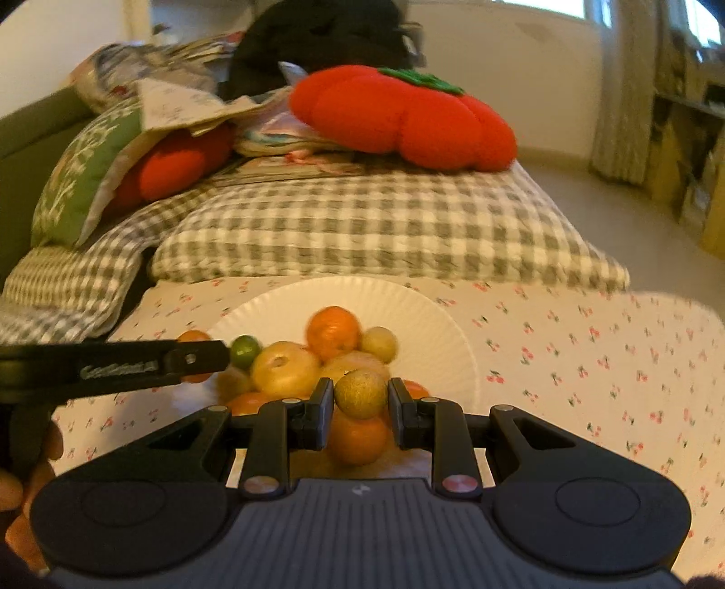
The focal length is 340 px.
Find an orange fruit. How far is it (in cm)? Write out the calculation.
Position in the image: (333, 328)
Edges: (307, 342), (357, 321)
Size in pixels = √((357 - 307)² + (342 - 321)²) = 54 px
True size ≈ 4.0 cm
Depth = focal length · true size / size in pixels = 340 · 4.0 / 54 = 25.2 cm
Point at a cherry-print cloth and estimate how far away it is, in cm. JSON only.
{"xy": [625, 371], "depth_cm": 23.3}
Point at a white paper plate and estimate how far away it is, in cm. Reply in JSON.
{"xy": [434, 356], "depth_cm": 23.2}
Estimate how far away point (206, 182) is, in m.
0.565
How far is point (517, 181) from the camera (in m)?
0.419
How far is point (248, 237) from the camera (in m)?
0.371
